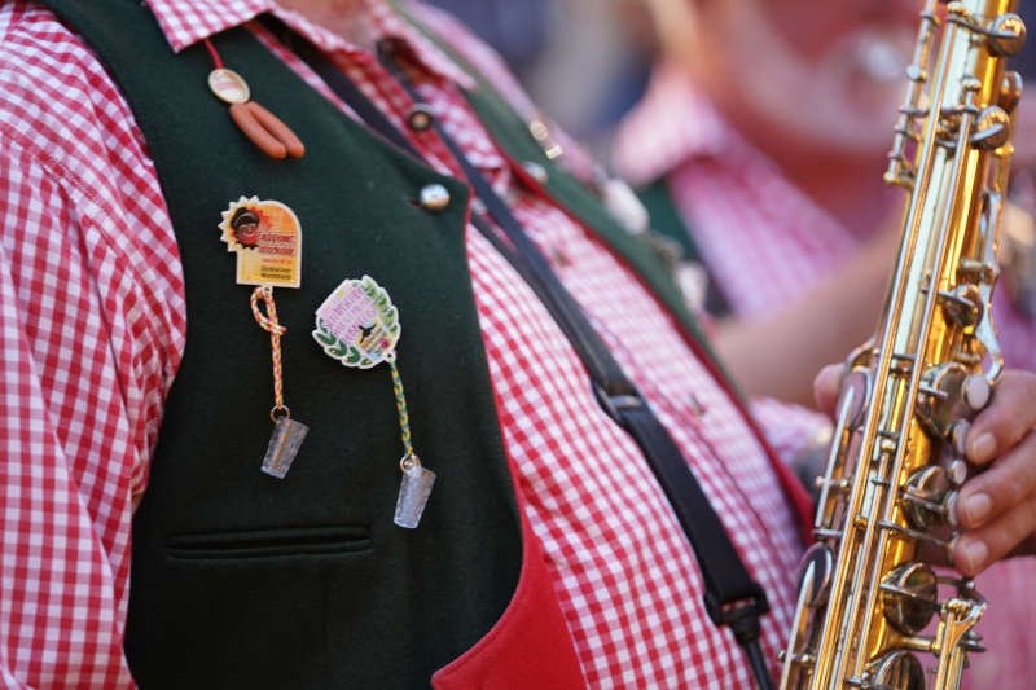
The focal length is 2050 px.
> At what distance from the camera does the decorative pin at pixel x=268, y=269 appear?
About 38.8 inches
> Distance between the black instrument strap at pixel x=601, y=368 and the surface at x=407, y=256 please
About 5.3 inches
> Depth estimate for the braided orange cord at pixel x=273, y=343, please.
About 38.5 inches
> Tell me the distance from the viewpoint to the surface at x=420, y=585.
About 39.3 inches
> Of the surface at x=465, y=135 and the surface at x=39, y=297, which one is farther from the camera?
The surface at x=465, y=135
